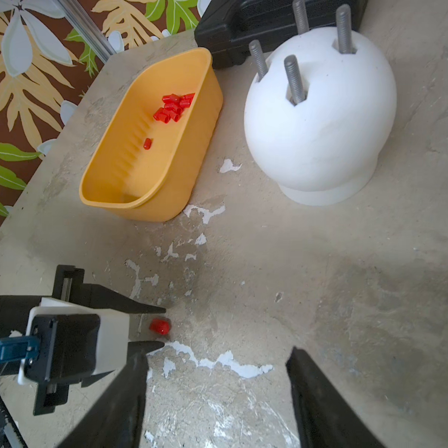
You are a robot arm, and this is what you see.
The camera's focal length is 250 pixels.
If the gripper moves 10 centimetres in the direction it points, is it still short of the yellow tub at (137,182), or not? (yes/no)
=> Yes
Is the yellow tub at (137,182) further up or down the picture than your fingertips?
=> Up
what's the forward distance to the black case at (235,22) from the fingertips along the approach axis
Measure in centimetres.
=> 38
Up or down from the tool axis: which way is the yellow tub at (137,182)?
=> down
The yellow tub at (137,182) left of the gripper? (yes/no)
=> Yes
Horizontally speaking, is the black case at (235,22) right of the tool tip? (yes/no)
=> Yes
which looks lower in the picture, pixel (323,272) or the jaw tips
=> The jaw tips
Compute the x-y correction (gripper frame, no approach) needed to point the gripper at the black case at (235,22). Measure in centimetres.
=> right: 2 / up: 17
